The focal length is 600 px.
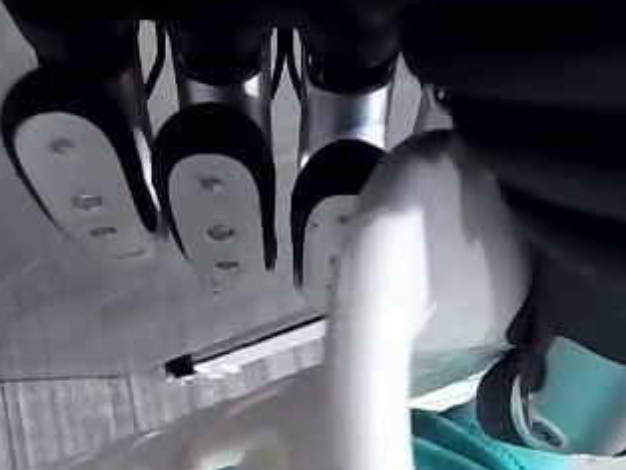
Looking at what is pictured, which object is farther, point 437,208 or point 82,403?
point 82,403

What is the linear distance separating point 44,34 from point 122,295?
16.67 inches

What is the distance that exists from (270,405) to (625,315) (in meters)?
0.044

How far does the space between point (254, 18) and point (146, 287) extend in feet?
1.406

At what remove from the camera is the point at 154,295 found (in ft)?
1.654

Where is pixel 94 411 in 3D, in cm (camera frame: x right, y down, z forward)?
(-27.5, 22.4, 75.5)

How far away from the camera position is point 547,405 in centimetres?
9.2

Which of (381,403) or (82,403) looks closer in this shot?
(381,403)

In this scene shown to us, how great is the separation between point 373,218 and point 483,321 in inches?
0.94

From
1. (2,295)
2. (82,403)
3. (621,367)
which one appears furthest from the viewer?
(82,403)

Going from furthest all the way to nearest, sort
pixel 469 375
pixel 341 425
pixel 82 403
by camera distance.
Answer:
pixel 82 403 → pixel 469 375 → pixel 341 425

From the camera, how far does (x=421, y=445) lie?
5.28 inches

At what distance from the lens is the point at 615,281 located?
6.7cm

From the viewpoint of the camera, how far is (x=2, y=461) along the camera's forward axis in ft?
2.163

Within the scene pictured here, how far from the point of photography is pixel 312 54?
0.091 meters

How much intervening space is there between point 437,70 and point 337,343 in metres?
0.031

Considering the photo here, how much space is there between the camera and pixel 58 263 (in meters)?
0.396

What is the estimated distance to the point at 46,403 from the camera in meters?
0.718

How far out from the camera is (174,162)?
10.3cm

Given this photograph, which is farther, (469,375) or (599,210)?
(469,375)

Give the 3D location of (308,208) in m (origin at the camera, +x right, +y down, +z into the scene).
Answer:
(-0.001, -0.004, 0.107)

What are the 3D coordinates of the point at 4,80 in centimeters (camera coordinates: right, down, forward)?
(-10.8, -5.3, 22.9)
